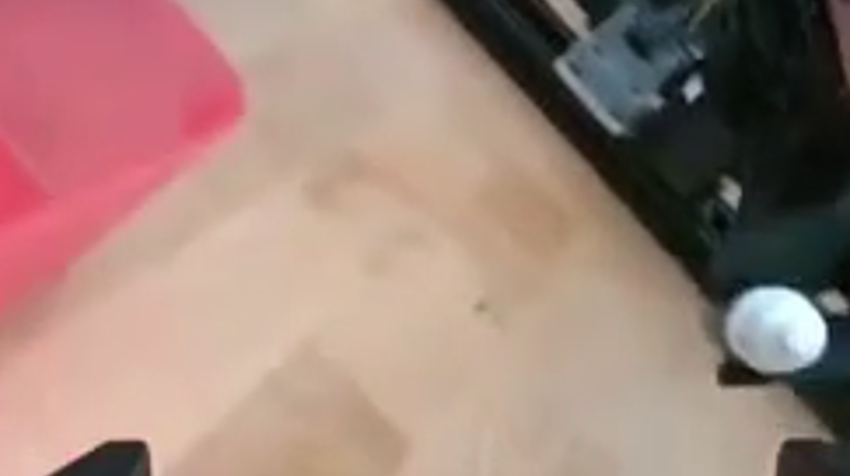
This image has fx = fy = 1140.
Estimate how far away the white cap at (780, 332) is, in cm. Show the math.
Actual span ≈ 2.1 cm
Endpoints: (725, 332), (827, 332)
Apparent span = 827 - 725 = 102 px
Depth = focal length * actual span / apparent span = 1140 * 2.1 / 102 = 23.5 cm
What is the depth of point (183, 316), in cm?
32.5
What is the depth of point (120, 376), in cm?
29.6
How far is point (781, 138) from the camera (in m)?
0.300
